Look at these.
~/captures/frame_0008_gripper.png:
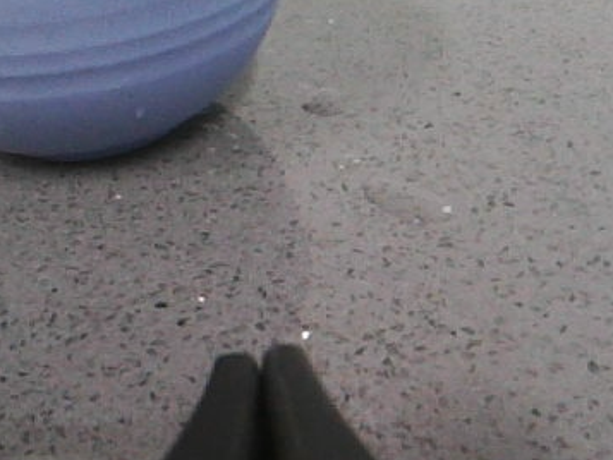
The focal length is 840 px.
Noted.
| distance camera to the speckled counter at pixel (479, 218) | 0.23m. |
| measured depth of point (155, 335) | 0.20m. |
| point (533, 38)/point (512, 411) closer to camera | Point (512, 411). |
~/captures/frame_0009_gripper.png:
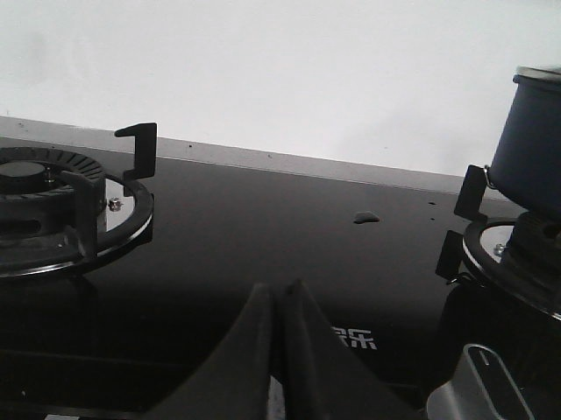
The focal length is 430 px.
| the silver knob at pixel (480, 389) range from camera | 0.16m. |
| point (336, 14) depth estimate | 0.51m. |
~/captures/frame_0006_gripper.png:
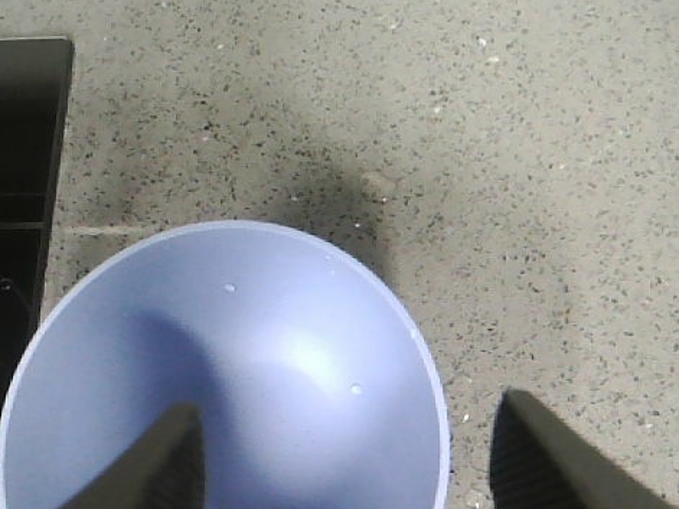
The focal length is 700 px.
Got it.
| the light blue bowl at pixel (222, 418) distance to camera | 0.29m. |
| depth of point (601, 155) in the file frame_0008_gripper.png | 0.26m. |
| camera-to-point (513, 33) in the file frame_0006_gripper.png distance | 0.34m. |
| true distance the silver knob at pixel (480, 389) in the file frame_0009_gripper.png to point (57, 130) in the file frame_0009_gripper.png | 0.51m. |
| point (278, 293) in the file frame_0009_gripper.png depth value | 0.10m. |
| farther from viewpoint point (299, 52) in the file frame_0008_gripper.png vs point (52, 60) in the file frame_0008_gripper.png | Point (299, 52) in the file frame_0008_gripper.png. |
